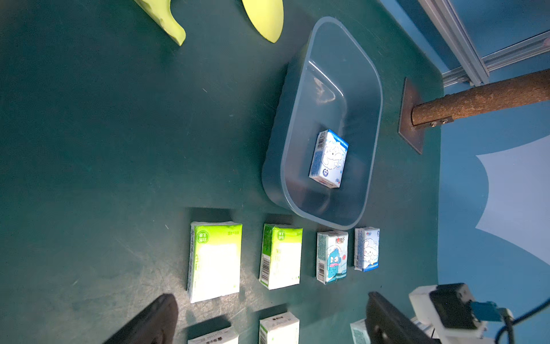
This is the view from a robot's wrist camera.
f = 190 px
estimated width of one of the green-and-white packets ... 5cm
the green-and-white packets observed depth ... 20cm
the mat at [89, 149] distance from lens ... 16cm
